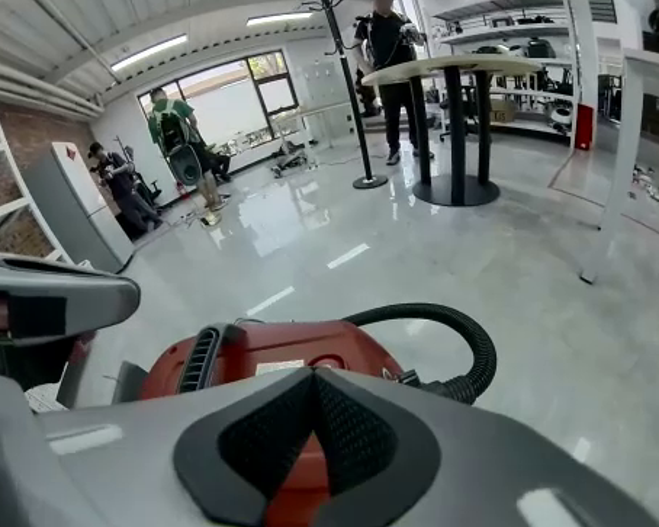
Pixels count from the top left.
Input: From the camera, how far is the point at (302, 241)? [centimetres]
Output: approximately 121.1 cm
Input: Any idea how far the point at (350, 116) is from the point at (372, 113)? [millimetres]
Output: approximately 583 mm
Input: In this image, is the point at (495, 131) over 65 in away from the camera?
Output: yes
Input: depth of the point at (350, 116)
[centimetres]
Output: approximately 498.5 cm
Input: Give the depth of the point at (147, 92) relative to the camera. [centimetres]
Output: approximately 304.5 cm
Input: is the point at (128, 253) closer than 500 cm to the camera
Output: yes
